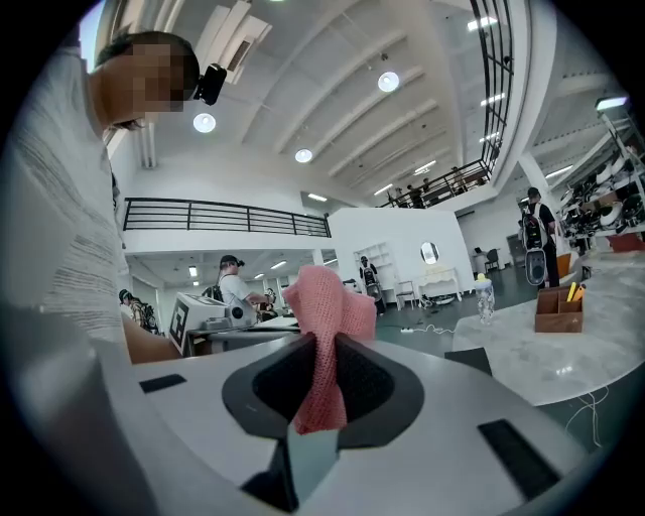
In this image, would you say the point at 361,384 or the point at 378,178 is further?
the point at 378,178

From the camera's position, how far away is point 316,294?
0.12 m

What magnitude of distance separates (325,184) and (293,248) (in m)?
3.42

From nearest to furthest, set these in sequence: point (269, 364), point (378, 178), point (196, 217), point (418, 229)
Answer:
point (269, 364) < point (196, 217) < point (418, 229) < point (378, 178)

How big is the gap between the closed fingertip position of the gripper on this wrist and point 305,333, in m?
0.008

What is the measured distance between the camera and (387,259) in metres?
4.21

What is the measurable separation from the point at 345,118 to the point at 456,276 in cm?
550.2

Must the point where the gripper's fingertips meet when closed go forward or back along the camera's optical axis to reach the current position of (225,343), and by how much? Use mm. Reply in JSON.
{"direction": "forward", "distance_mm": 21}

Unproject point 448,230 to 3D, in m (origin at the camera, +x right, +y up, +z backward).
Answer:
(3.092, 0.744, -3.182)

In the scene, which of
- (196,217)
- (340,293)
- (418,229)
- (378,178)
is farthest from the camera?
(378,178)

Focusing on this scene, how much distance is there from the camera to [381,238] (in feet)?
14.33

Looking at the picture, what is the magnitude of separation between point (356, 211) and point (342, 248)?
138.7cm

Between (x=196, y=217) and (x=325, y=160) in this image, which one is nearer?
(x=196, y=217)

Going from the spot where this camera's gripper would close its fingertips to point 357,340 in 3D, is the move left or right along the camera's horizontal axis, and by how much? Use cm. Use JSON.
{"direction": "right", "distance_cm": 2.7}

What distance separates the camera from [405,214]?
3.93 metres

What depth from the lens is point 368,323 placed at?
11.7 centimetres

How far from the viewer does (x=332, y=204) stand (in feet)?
21.03

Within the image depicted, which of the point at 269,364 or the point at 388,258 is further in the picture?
the point at 388,258

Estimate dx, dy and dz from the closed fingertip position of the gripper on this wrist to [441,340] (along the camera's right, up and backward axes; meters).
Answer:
(1.572, -1.032, -1.512)

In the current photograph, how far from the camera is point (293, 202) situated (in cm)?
493.0

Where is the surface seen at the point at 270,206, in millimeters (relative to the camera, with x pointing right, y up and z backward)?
(-1698, 1651, -4373)

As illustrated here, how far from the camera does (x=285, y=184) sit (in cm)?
490.0

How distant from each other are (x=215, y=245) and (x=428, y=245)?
526.7 cm

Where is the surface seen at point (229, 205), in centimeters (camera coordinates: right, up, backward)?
(-254.8, 144.5, -349.3)

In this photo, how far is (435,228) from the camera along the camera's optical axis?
339.8cm

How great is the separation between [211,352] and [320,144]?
20.150 ft

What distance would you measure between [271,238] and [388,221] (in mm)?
3424
